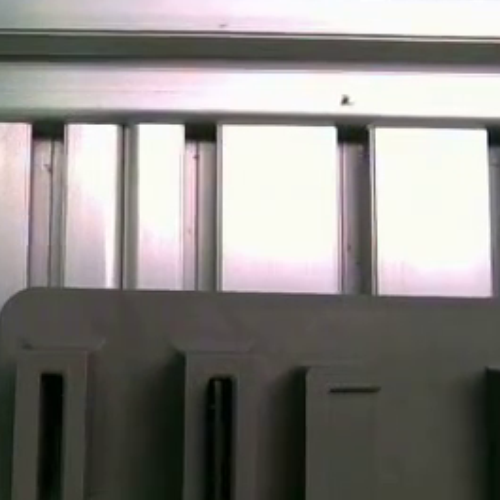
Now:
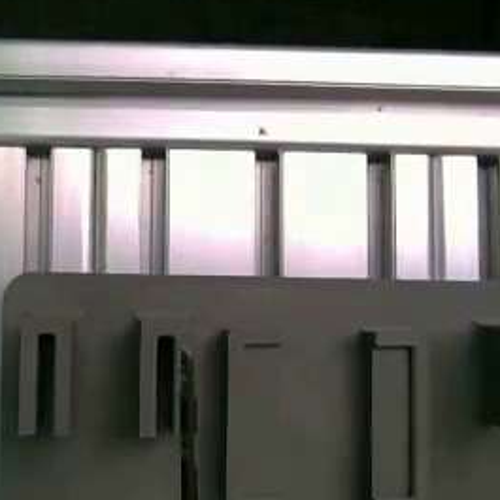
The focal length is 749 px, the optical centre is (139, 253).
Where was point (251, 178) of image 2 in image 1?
[332, 164]
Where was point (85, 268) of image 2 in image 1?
[109, 284]
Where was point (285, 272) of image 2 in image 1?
[380, 290]
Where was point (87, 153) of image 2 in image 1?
[113, 132]
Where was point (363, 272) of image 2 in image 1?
[485, 291]
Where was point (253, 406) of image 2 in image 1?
[343, 477]
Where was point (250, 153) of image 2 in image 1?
[329, 131]
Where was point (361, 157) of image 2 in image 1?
[480, 135]
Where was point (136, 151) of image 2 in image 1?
[178, 129]
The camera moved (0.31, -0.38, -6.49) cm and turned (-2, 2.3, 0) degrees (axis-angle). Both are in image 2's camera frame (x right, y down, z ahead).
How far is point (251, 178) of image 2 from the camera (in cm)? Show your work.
Match in image 1: (332, 164)
Lens distortion: small
Corrected for the turn = (332, 164) rotated by (2, -2.3, 0) degrees = (301, 138)
Parallax in x = 301 - 251 = 50 px
Pixels from centre = 301 - 139 = 162 px
Depth = (focal length * move right - pixels from centre * move ahead) / parallax = (749 * 0.31 - 162 * (-6.49)) / 50 = (232.19 - (-1051.38)) / 50 = 1283.57 / 50 = 25.7 cm
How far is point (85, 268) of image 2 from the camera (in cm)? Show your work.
Match in image 1: (109, 284)
Lens distortion: small
Corrected for the turn = (109, 284) rotated by (2, -2.3, 0) degrees = (79, 258)
Parallax in y = 258 - 268 = -10 px
Pixels from centre = 258 - 253 = 5 px
Depth = (focal length * move down - pixels from centre * move ahead) / parallax = (749 * (-0.38) - 5 * (-6.49)) / (-10) = (-284.62 - (-32.45)) / (-10) = -252.17 / (-10) = 25.2 cm
